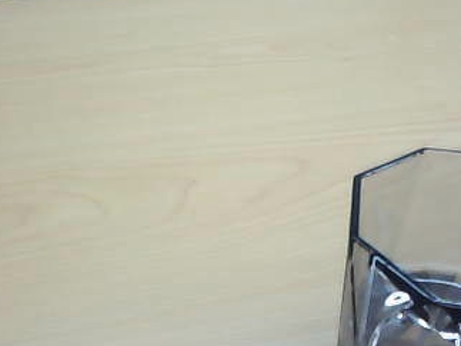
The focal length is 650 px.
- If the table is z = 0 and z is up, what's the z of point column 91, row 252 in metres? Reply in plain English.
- Point column 91, row 252 is 0.000 metres above the table.
